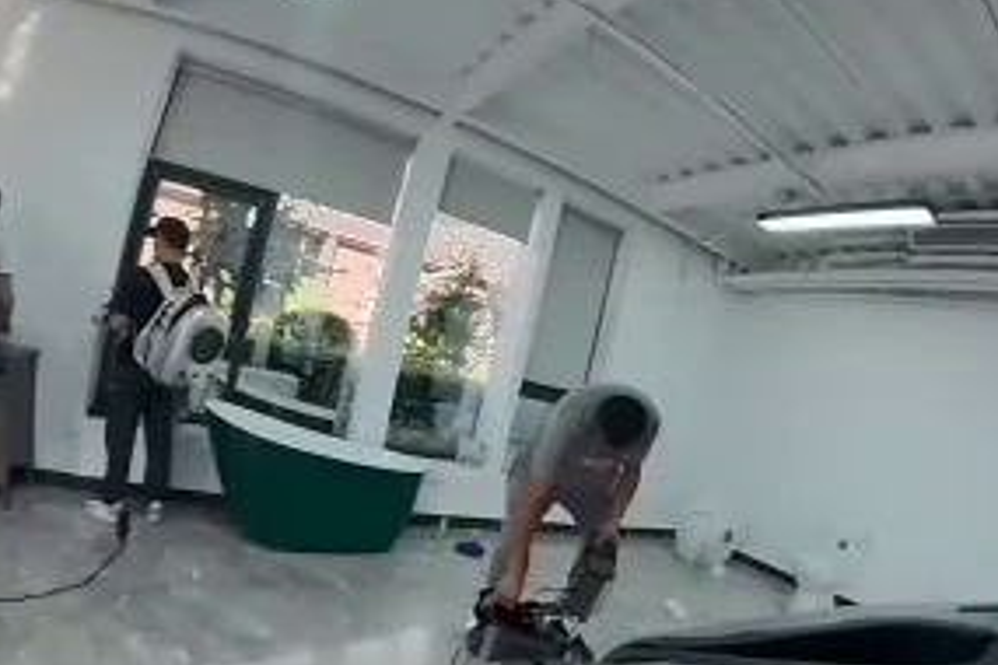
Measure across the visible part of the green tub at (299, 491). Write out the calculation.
Real size ~ 106.0 cm
Opposite edges: (220, 466), (408, 522)
Size in the image = sqrt((408 - 220)**2 + (522 - 466)**2) = 196 px
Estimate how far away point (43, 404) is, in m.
2.290
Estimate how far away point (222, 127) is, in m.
2.682
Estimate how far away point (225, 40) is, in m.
2.437
